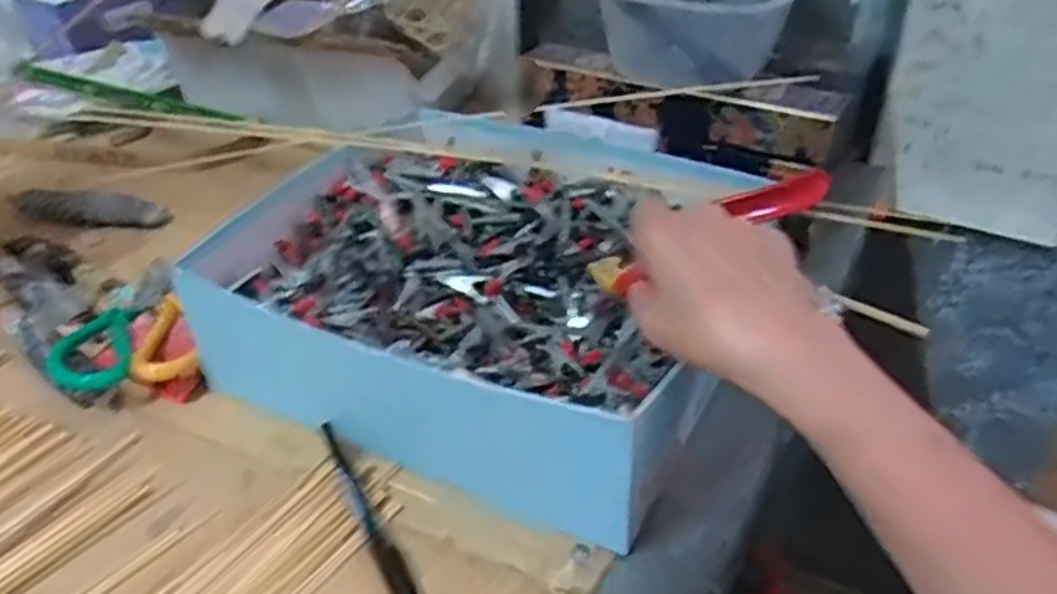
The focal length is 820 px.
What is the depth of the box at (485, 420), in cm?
56.2
